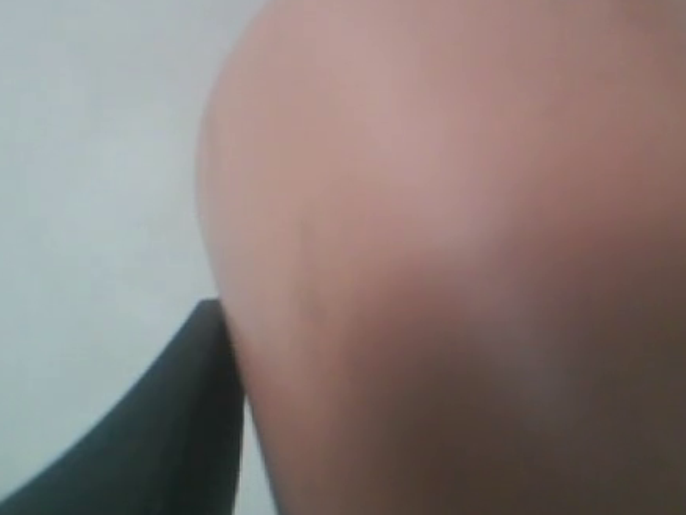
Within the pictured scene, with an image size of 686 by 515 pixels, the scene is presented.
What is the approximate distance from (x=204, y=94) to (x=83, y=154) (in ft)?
0.074

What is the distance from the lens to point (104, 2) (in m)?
0.108

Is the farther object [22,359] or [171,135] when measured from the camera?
[22,359]

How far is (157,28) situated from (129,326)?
0.213 feet

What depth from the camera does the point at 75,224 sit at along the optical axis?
5.28 inches

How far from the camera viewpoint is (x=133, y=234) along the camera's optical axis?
0.452 feet

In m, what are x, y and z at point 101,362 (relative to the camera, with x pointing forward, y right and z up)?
(0.159, -0.049, -0.021)

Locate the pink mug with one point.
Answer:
(520,234)

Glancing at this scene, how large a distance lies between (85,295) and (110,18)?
0.058 metres

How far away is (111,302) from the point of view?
149mm

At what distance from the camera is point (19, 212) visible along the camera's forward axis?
130 mm

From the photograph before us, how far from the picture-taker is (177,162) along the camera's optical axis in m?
0.129

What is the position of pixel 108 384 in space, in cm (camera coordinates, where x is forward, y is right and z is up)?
(16.4, -4.9, -2.6)

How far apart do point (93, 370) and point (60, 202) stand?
0.044 meters

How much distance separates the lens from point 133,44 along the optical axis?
113 mm

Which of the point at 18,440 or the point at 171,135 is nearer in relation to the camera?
the point at 171,135

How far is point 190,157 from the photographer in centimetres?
12.9
